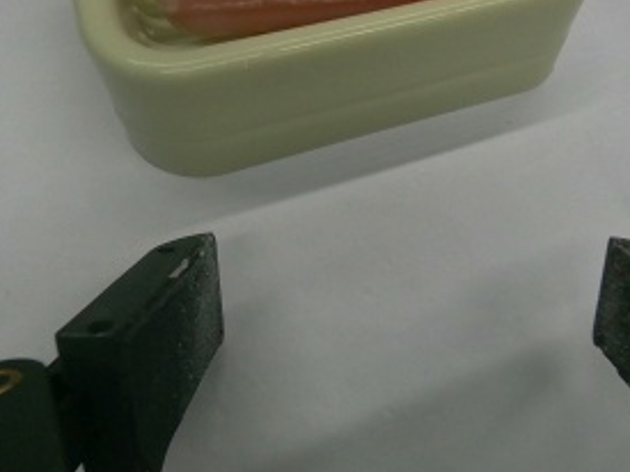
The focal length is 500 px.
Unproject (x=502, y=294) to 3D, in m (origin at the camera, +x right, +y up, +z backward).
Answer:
(0.043, -0.013, -0.111)

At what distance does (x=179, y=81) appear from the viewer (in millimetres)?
99

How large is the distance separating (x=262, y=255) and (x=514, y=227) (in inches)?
2.40

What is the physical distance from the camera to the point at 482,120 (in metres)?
0.13

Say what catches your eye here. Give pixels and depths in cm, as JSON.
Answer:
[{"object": "dish", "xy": [333, 74], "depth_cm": 10.8}]

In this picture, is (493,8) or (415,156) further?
(415,156)

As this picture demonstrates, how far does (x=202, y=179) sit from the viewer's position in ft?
0.41

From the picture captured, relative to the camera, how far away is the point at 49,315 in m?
0.11

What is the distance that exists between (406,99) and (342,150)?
2.0 centimetres

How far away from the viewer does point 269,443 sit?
9.9 cm

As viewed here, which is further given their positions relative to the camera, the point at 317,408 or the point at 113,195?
the point at 113,195

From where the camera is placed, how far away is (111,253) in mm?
116

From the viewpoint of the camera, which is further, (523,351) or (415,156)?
(415,156)

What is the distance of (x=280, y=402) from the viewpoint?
4.01 inches

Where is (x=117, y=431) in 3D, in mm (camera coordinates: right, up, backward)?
(-25, -25, -66)

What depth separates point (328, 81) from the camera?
4.31 inches

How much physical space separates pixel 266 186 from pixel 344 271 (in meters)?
0.03

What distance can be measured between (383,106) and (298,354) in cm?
6.3
